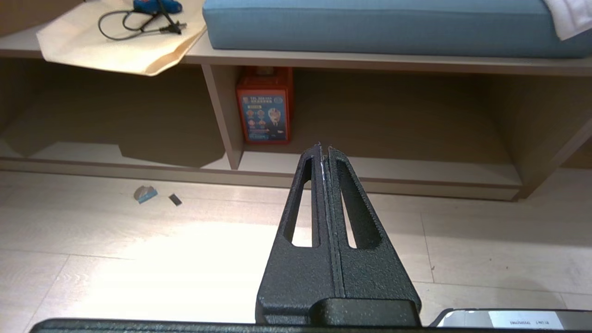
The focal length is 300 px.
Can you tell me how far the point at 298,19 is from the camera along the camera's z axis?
1.778 feet

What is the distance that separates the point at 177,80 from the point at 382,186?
2.676 ft

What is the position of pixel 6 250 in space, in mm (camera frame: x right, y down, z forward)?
(-774, 220, 792)

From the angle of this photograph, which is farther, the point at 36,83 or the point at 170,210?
the point at 36,83

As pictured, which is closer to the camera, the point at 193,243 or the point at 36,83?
the point at 193,243

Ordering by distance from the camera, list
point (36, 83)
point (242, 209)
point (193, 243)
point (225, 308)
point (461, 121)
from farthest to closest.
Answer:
point (36, 83) → point (461, 121) → point (242, 209) → point (193, 243) → point (225, 308)

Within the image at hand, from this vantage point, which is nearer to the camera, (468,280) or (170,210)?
(468,280)

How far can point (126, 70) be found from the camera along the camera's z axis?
1.828 ft

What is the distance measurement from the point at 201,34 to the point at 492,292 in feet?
2.89

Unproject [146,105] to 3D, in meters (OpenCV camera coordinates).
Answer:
(-0.516, -0.216, 1.028)

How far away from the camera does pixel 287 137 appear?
0.89 metres

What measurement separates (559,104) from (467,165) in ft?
0.80

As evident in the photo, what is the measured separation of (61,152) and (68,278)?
39.1 cm

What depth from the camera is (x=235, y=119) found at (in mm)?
808

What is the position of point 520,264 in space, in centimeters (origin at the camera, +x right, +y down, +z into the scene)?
(55.9, 24.3, 74.8)

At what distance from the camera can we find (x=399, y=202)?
86.5 centimetres

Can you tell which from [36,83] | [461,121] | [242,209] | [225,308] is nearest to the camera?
[225,308]

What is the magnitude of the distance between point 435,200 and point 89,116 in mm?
1133

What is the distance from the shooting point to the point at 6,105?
975 mm

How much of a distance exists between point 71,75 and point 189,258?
90.4 cm

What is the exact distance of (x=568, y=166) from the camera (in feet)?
3.06

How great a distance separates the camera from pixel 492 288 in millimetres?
715

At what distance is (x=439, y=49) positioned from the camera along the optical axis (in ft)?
1.85
